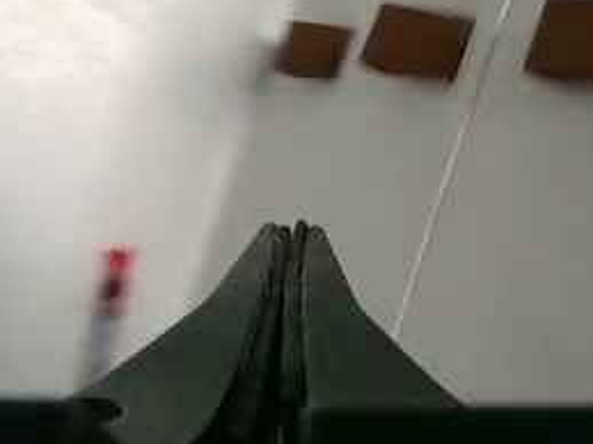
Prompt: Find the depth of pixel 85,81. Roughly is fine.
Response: 34 cm

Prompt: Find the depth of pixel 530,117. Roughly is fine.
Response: 22 cm

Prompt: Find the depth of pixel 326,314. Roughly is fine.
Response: 10 cm

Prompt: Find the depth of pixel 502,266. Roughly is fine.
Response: 22 cm

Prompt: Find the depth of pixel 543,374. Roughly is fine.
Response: 20 cm

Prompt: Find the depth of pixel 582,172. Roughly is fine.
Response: 20 cm

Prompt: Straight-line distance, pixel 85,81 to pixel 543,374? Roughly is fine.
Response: 21 cm

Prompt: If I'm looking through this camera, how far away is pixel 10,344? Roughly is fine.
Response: 35 cm

